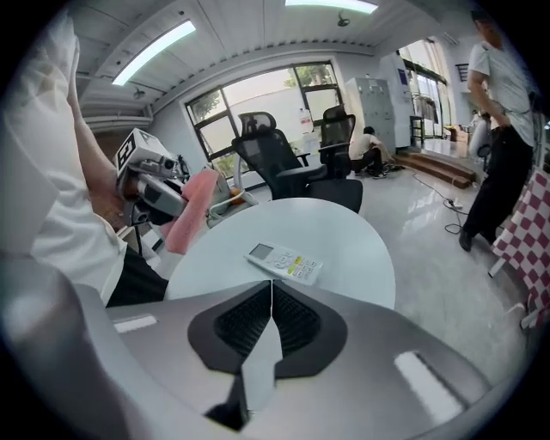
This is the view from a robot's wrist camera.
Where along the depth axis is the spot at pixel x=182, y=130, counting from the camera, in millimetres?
2355

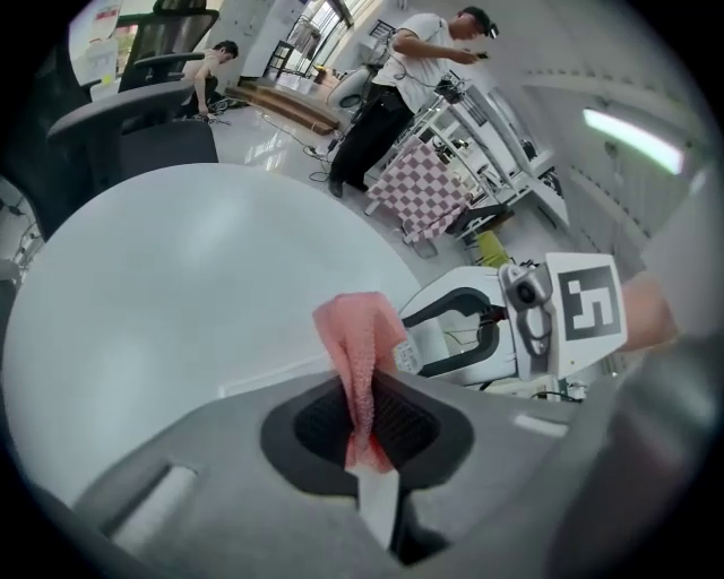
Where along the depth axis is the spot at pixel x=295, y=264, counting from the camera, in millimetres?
157

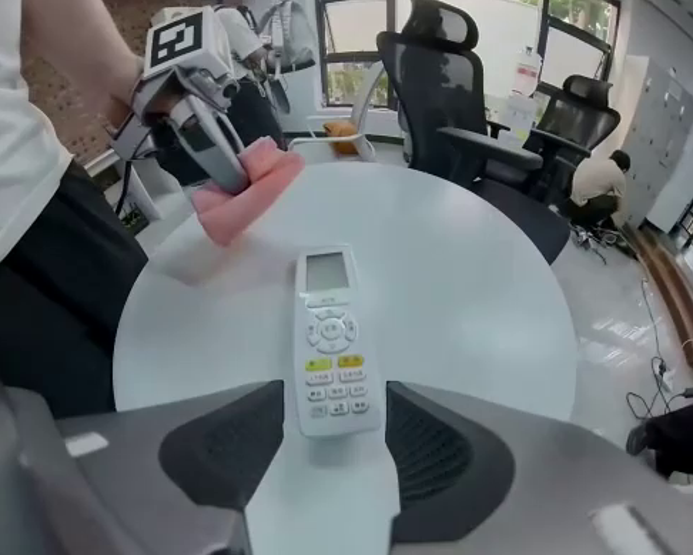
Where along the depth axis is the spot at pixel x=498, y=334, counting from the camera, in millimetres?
156

